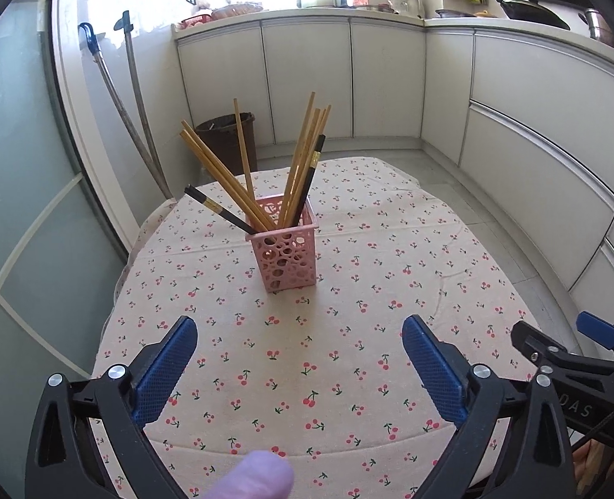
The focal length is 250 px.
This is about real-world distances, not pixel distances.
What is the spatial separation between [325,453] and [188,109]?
1323 millimetres

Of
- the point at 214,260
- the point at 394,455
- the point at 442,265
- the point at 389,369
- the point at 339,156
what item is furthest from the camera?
the point at 339,156

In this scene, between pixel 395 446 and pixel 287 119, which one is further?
pixel 287 119

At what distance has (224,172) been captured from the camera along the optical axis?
25.3cm

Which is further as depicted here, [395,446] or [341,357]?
[341,357]

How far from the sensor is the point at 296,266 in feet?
0.990

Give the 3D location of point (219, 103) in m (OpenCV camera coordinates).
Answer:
(-0.412, -0.695, 1.014)

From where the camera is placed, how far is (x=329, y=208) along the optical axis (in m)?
0.441

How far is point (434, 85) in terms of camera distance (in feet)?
3.095

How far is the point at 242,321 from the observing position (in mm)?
295

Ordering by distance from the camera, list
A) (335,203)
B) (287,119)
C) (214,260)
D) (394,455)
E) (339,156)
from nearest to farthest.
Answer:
(394,455)
(214,260)
(335,203)
(287,119)
(339,156)

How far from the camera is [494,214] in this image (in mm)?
812

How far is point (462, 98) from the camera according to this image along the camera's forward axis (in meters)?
0.781

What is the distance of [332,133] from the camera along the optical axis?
1.199 metres

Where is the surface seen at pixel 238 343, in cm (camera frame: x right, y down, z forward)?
(-7.9, 10.8, 27.2)

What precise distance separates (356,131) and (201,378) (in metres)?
1.278

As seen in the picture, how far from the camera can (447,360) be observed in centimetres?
6.9

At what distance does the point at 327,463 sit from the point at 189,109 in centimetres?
134.6

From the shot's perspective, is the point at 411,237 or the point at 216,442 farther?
the point at 411,237

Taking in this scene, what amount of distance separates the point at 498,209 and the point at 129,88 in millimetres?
1348

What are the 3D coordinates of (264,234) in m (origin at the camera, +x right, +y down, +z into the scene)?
(-0.043, -0.015, 0.257)

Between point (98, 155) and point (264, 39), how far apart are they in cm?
93.4

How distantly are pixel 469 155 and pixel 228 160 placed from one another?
100.7cm
